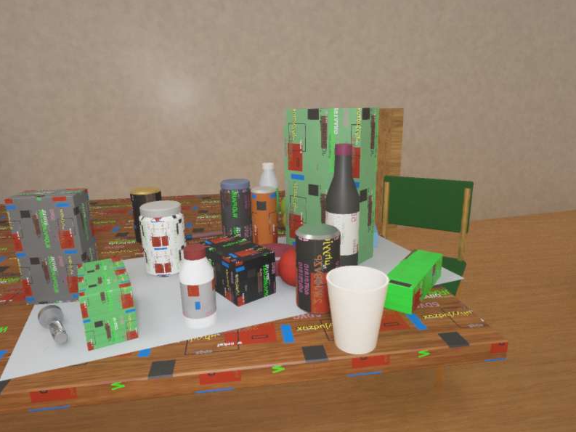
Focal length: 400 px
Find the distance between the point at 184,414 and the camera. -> 161.9 centimeters
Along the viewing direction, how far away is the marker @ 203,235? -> 92.5 centimeters
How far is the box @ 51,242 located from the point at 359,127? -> 52.9 centimeters
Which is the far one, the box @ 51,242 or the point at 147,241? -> the point at 147,241
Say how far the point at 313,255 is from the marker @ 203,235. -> 43.9 centimeters
